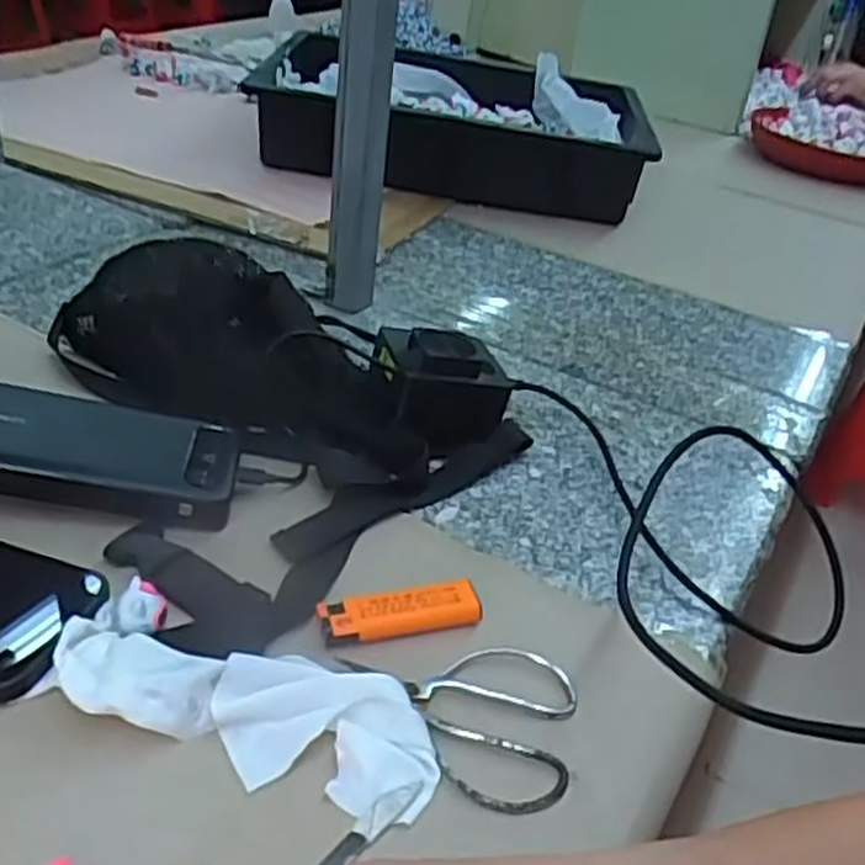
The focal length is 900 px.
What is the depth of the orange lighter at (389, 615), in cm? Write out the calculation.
Edges: (322, 626), (479, 600)
Real span ≈ 8.0 cm
Span in the image = √((479 − 322)² + (626 − 600)²) = 159 px
Distance = focal length × real span / span in the image = 900 × 8.0 / 159 = 45.3 cm
